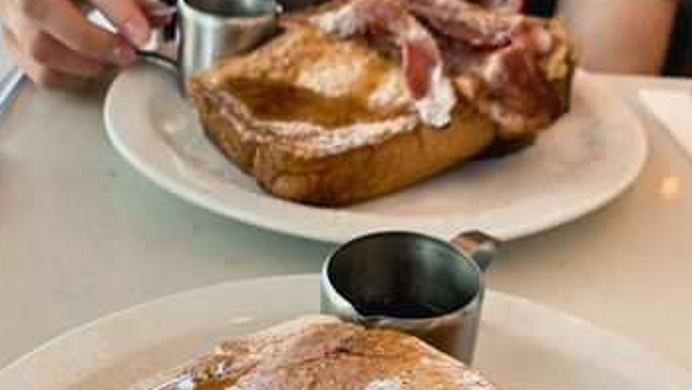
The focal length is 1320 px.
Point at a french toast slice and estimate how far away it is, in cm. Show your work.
Location: (329, 120)
Endpoints: (189, 88), (488, 144)
Span in pixels = sqrt((488 - 189)**2 + (144 - 88)**2) = 304 px
True span ~ 14.8 cm
Distance from the camera = focal length * true span / span in pixels = 1320 * 14.8 / 304 = 64.3 cm
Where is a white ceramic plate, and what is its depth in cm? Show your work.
Location: (422, 205)
Endpoints: (124, 158), (633, 178)
Span in pixels = sqrt((633 - 124)**2 + (178 - 158)**2) = 509 px
True span ~ 25.1 cm
Distance from the camera = focal length * true span / span in pixels = 1320 * 25.1 / 509 = 65.1 cm
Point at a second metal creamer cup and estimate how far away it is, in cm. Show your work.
Location: (412, 285)
Endpoints: (323, 277), (482, 293)
Span in pixels = sqrt((482 - 323)**2 + (293 - 277)**2) = 160 px
True span ~ 6.2 cm
Distance from the camera = focal length * true span / span in pixels = 1320 * 6.2 / 160 = 51.1 cm
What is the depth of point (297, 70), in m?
0.668
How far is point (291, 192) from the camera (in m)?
0.618
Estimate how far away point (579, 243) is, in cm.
62.7
